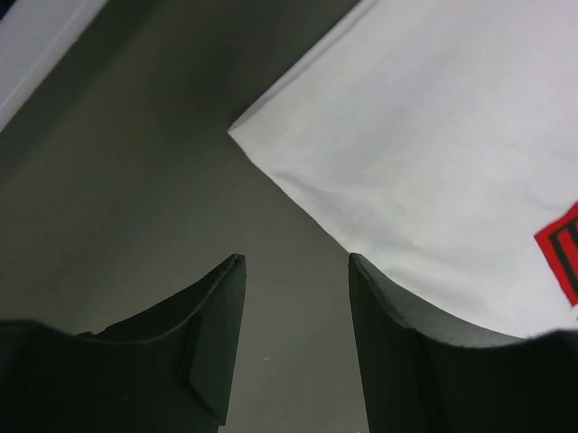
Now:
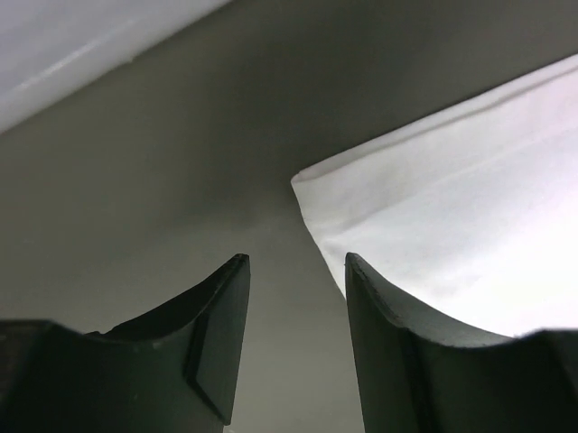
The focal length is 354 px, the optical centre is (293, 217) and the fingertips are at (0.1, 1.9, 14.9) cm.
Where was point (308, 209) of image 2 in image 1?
[249, 148]
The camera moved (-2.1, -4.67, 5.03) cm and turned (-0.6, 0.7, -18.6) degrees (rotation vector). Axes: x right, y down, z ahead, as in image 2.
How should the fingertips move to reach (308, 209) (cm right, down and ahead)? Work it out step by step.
Same point in image 1: (249, 148)
Lens distortion: small
With the camera's turn undone = (249, 148) rotated by (0.6, -0.7, 18.6) degrees = (270, 133)
Shift in y = 133 - 209 = -76 px
Pixels from centre = 133 - 217 = -84 px
Depth = (focal length * move down - pixels from centre * move ahead) / shift = (354 * (-4.67) - (-84) * 5.03) / (-76) = (-1653.18 - (-422.52)) / (-76) = -1230.66 / (-76) = 16.2 cm
Right of the camera = (x - centre x) * depth / focal length = (308 - 293) * 16.2 / 354 = 0.7 cm
Down from the camera = (y - centre y) * depth / focal length = (209 - 217) * 16.2 / 354 = -0.4 cm
From the fingertips = (right, down, depth) - fingertips = (0.7, -0.4, 16.2) - (0.1, 1.9, 14.9) = (0.6, -2.3, 1.3) cm
Is that point where the fingertips would close? no
